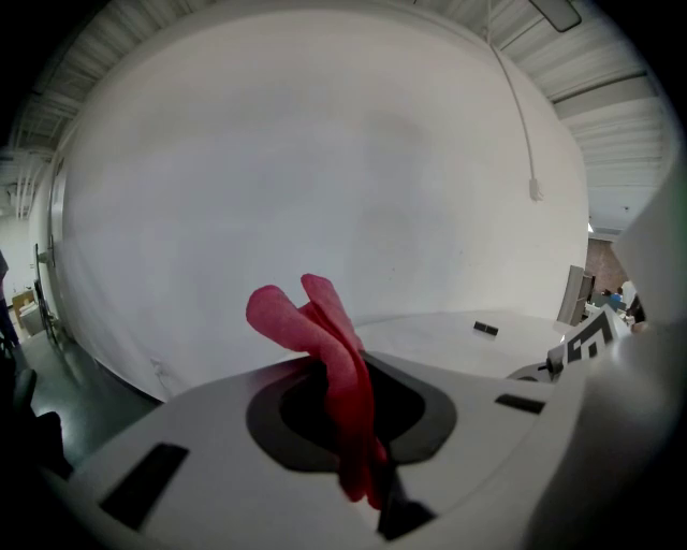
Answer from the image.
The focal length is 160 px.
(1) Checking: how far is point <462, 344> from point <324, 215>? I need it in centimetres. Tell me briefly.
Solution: 46.0 cm or so.
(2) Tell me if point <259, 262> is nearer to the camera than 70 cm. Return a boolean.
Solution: true
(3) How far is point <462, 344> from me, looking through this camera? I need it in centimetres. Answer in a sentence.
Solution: Point <462, 344> sits about 32.5 cm away.
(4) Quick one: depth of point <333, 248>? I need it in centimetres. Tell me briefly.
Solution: 39.7 cm.
